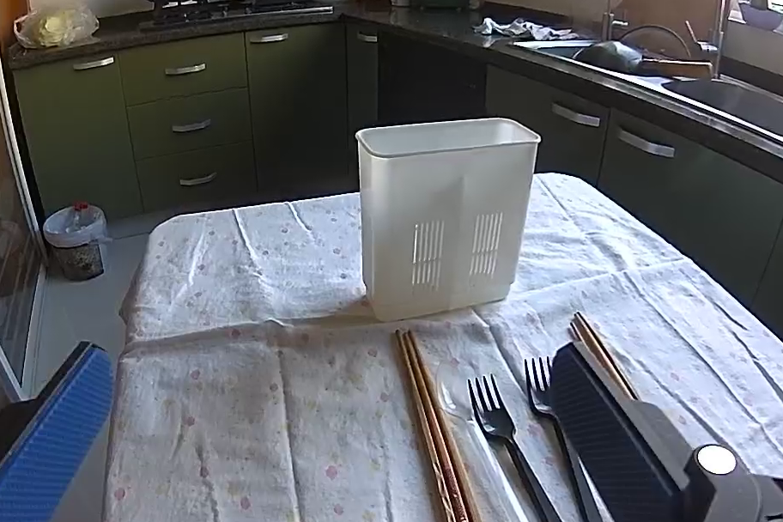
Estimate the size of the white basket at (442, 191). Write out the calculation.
Real size: about 16.4 cm
Opposite edges: (446, 122), (455, 307)
Apparent size = sqrt((455 - 446)^2 + (307 - 122)^2) = 185 px
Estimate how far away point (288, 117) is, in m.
2.097
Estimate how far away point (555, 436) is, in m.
0.326
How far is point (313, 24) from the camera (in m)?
1.965
